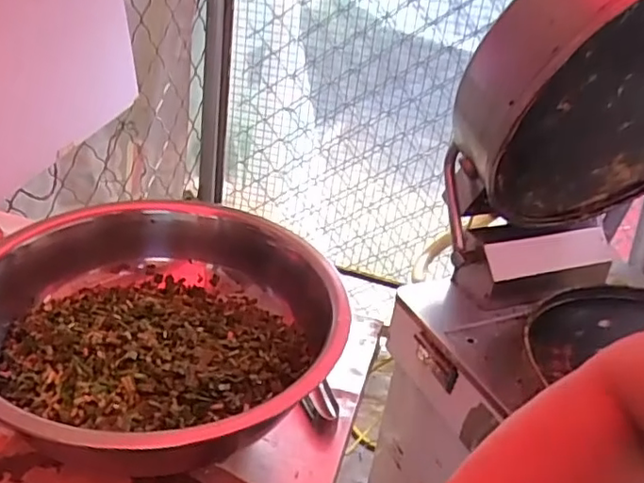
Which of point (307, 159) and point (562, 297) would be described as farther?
point (307, 159)

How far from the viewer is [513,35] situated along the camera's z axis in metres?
0.933

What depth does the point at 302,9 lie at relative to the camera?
5.512ft

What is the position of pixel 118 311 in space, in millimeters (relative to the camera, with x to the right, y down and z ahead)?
(-238, 81, 700)

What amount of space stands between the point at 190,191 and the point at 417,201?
2.398ft

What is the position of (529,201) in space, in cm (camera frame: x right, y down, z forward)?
(39.2, -7.8, 118.2)

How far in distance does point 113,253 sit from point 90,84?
2.493 feet

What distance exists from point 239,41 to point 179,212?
3.612ft

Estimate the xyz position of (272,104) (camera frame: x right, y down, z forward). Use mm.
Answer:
(-154, -422, 1837)

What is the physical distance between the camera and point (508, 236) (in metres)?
1.273

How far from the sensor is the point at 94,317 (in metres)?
0.678

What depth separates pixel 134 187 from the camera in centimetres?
161.3

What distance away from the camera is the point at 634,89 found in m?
0.984

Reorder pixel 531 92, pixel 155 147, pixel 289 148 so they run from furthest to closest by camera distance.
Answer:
1. pixel 289 148
2. pixel 155 147
3. pixel 531 92

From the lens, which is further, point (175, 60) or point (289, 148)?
point (289, 148)

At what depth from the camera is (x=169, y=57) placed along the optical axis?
1.603 metres

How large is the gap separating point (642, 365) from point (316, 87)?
1.499 m

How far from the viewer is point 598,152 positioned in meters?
1.126

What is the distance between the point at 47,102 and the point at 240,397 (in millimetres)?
1000

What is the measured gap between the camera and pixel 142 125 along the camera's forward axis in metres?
1.591

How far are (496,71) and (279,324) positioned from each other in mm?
553

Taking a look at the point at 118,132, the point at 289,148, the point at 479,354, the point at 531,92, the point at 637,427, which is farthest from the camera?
the point at 289,148

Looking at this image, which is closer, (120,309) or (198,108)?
(120,309)
